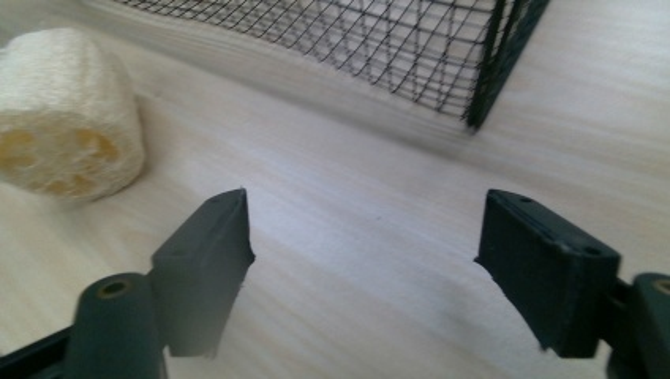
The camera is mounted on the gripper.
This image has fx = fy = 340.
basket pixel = [411, 48]
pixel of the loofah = [67, 119]
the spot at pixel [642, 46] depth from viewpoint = 17.5 centimeters
